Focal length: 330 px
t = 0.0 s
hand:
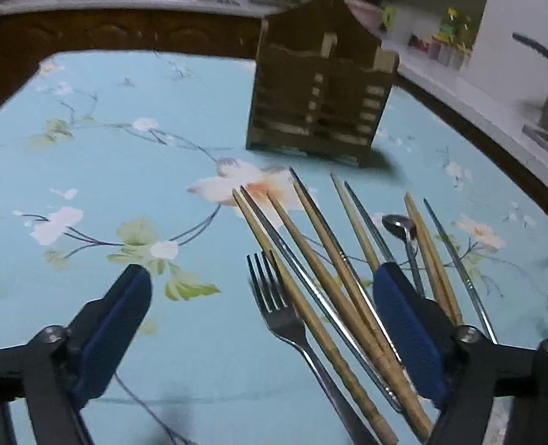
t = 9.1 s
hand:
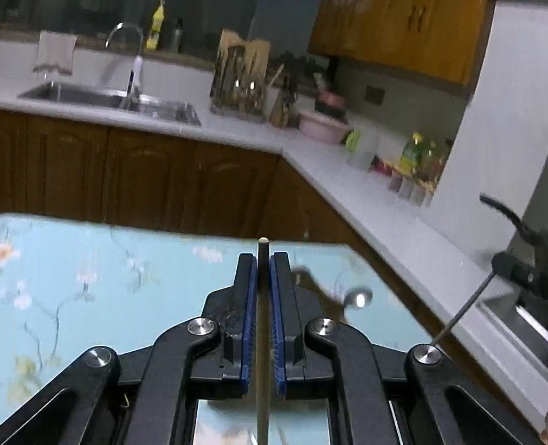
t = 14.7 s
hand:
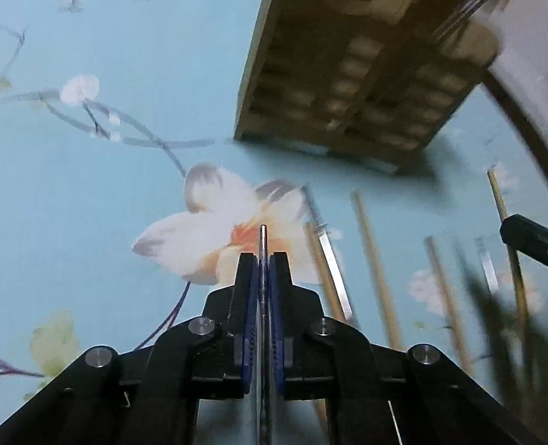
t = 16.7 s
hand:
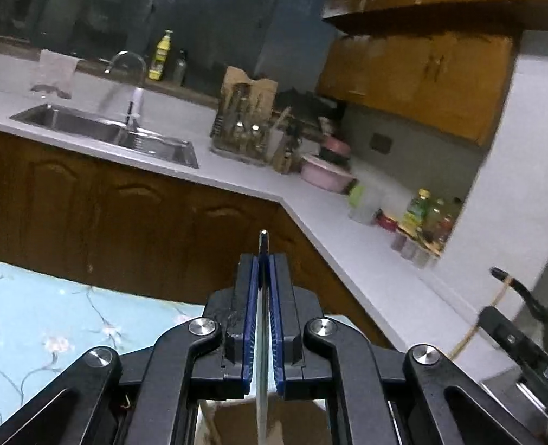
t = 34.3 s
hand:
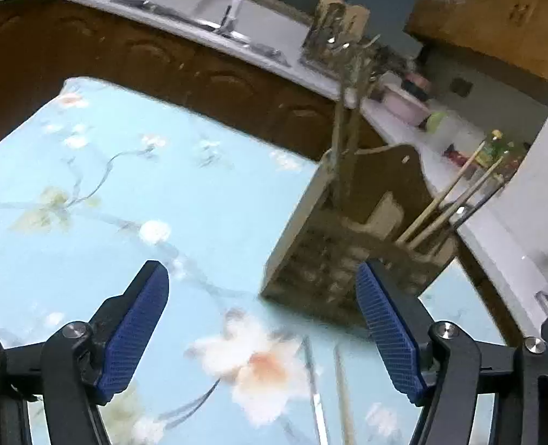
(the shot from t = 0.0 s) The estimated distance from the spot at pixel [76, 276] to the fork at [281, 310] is 134 millimetres.
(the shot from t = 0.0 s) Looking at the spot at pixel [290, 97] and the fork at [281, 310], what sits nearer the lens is the fork at [281, 310].
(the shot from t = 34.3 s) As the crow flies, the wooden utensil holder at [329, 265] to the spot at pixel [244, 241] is 118 millimetres.
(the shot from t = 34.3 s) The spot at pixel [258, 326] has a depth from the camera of 292 millimetres.
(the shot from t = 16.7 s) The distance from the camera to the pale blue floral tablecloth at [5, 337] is 344 millimetres.
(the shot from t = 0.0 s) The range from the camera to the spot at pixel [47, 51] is 1019 millimetres.
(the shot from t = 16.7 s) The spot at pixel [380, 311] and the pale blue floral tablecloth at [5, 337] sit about 741 millimetres from each other.
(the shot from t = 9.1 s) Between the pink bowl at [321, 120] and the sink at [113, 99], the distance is 1067 millimetres.
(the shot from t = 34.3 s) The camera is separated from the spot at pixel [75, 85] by 463 millimetres.
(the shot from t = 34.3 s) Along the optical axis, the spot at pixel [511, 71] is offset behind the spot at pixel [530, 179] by 137 millimetres.
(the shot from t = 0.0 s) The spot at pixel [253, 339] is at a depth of 190 millimetres.
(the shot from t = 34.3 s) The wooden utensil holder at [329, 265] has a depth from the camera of 294 millimetres.
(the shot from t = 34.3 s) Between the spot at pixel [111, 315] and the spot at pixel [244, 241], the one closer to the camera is the spot at pixel [111, 315].
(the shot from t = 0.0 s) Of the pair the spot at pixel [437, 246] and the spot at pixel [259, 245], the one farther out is the spot at pixel [437, 246].
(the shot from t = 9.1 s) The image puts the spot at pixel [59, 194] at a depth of 1176 millimetres.
